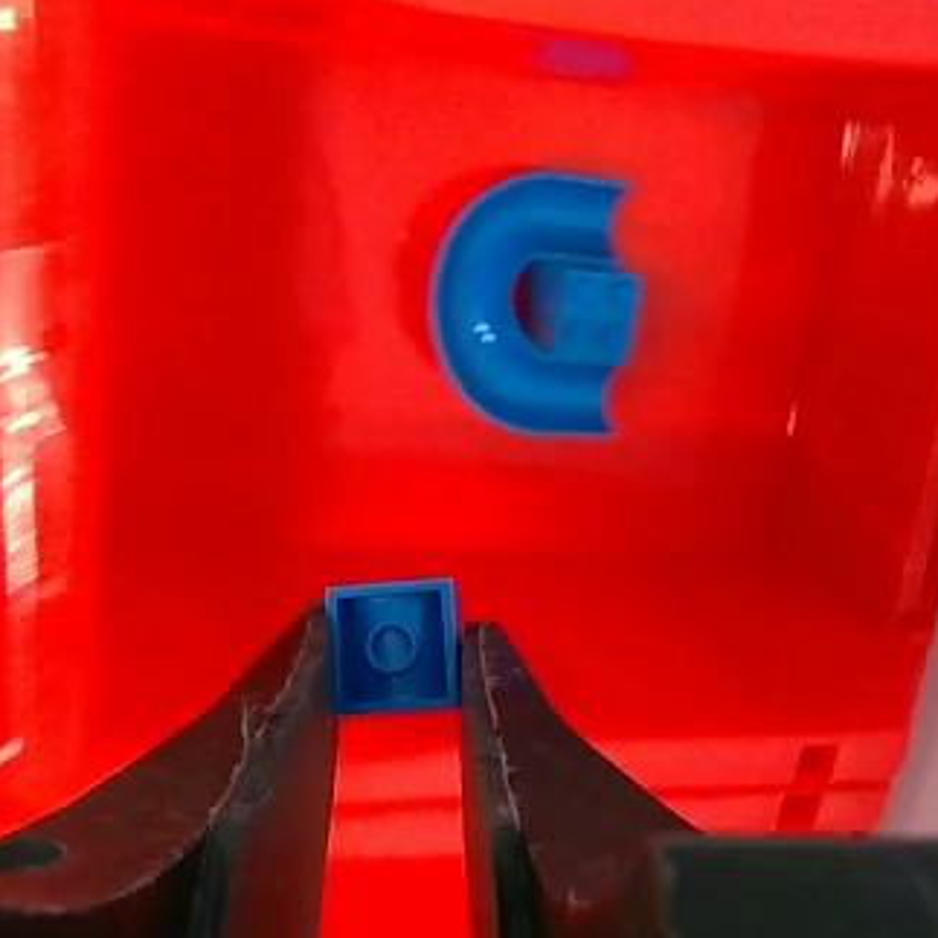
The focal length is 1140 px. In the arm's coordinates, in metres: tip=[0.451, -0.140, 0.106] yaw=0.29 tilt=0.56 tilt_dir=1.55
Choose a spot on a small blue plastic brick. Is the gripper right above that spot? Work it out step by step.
Small blue plastic brick: pixel (393, 628)
Going straight down, the gripper lands at: (395, 632)
Gap right in the picture ≈ 0.000 m
Gap up in the picture ≈ 0.000 m
Picture right, in the arm's axes = (cos(yaw), sin(yaw)) = (cos(0.29), sin(0.29)) = (0.958, 0.286)
Picture up, in the arm's axes = (-sin(yaw), cos(yaw)) = (-0.286, 0.958)
Move = gap right * picture right + gap up * picture up = 0.000 * (0.958, 0.286) + 0.000 * (-0.286, 0.958) = (0.000, 0.000) m
Target = tip + move = (0.451, -0.140) + (0.000, 0.000) = (0.451, -0.140) m
Length of the move = sqrt(0.000^2 + 0.000^2) = 0.000 m
Lined up (within 0.02 m)? 0.000 < 0.02, so yes
